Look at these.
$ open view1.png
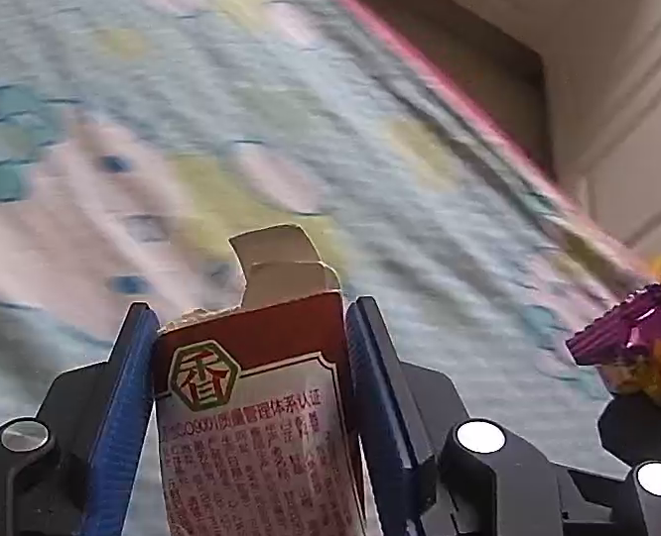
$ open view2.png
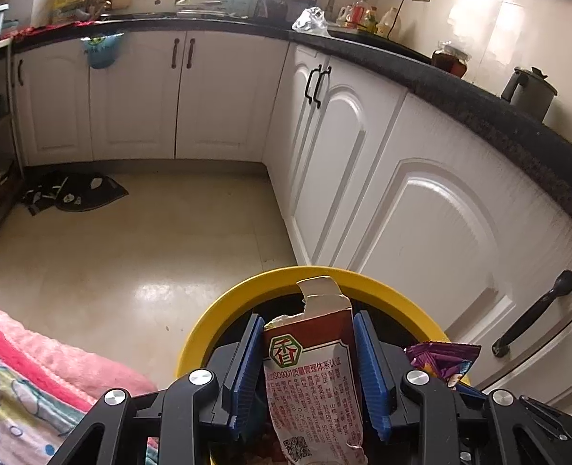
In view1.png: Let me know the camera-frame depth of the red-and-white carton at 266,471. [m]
0.104 m
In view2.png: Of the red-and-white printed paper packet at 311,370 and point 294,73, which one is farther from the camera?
point 294,73
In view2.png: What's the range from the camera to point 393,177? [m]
0.441 m
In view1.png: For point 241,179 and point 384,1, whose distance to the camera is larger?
point 384,1
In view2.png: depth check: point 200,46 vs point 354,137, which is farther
point 200,46
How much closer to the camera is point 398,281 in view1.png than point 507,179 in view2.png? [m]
0.032 m
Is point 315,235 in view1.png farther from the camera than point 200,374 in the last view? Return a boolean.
true
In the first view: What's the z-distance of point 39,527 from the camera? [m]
0.066 m
